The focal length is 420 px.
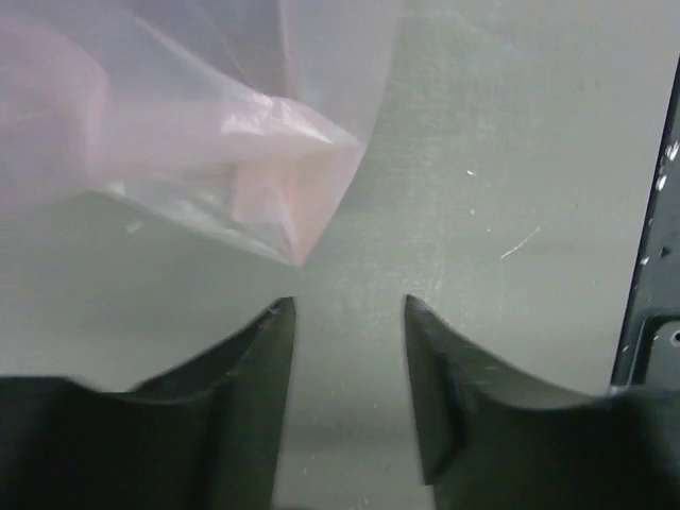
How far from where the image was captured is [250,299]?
24.3 centimetres

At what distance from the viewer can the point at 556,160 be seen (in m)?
0.22

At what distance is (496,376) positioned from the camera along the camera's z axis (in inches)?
3.13

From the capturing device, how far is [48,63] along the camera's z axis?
207mm

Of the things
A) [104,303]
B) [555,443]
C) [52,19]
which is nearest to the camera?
[555,443]

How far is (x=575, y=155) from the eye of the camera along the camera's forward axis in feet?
0.73

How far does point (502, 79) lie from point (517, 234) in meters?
0.08

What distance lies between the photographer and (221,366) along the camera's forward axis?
3.43 inches

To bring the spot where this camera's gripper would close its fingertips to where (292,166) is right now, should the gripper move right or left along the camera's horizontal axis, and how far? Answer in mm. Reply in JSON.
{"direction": "left", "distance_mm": 29}

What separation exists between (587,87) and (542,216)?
0.07 m

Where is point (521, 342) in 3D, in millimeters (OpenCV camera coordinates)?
(108, 53, 254)

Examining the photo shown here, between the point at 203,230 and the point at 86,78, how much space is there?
0.313 ft

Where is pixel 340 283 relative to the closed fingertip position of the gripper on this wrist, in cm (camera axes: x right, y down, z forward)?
(-0.4, -0.3, 9.2)

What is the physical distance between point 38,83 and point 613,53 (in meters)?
0.29

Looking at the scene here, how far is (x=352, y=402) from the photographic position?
26.2 centimetres

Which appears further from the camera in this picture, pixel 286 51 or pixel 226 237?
pixel 226 237

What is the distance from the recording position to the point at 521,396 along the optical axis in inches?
2.56

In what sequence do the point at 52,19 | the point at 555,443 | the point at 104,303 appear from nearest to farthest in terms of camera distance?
the point at 555,443, the point at 52,19, the point at 104,303

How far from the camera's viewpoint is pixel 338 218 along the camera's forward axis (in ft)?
0.76

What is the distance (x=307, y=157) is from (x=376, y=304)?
9.3 centimetres

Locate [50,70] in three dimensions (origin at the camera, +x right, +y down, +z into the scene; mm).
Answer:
(-150, -94, 208)

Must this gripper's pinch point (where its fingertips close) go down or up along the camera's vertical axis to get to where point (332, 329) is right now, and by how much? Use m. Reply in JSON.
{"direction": "down", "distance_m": 0.025}

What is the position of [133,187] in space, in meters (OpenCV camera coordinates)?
(-0.115, -0.037, 0.224)

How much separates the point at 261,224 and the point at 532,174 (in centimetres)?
15.2

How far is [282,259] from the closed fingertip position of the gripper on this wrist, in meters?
0.10

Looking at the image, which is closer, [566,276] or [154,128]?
[154,128]
